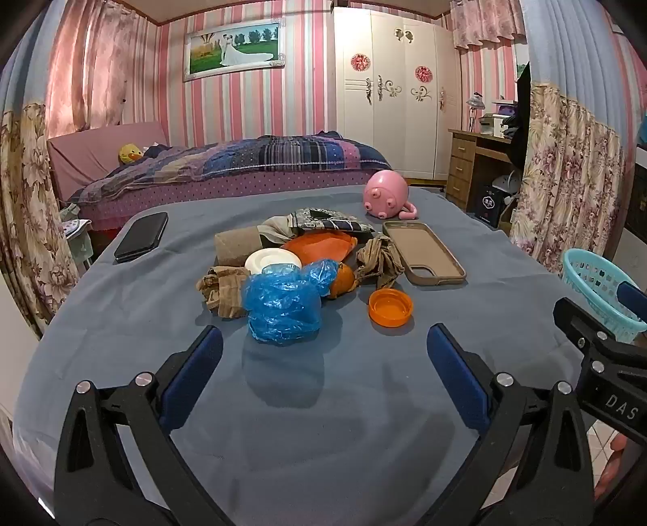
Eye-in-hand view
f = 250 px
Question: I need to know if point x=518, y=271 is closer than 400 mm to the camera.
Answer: Yes

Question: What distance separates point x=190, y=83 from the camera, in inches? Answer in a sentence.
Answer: The depth of point x=190, y=83 is 90.9 in.

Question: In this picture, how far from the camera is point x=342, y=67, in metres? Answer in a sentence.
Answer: Point x=342, y=67 has a depth from the camera of 2.044 m.

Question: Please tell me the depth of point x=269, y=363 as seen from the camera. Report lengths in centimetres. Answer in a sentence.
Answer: From the viewpoint of this photo, point x=269, y=363 is 17.2 cm away.

